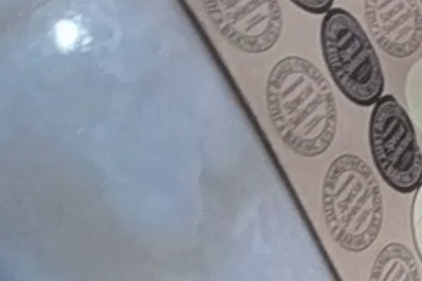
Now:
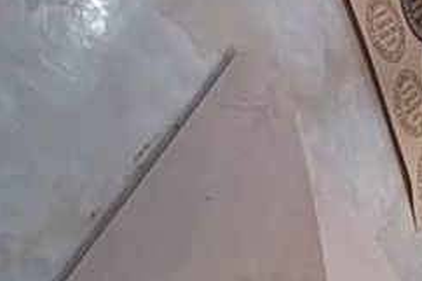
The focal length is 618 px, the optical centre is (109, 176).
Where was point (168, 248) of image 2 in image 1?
out of view
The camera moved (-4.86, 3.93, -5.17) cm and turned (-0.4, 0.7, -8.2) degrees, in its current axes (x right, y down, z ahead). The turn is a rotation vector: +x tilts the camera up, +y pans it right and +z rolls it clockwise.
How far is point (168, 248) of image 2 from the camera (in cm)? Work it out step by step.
Same point in image 1: out of view, so can't triangulate
Depth ≈ 14.4 cm
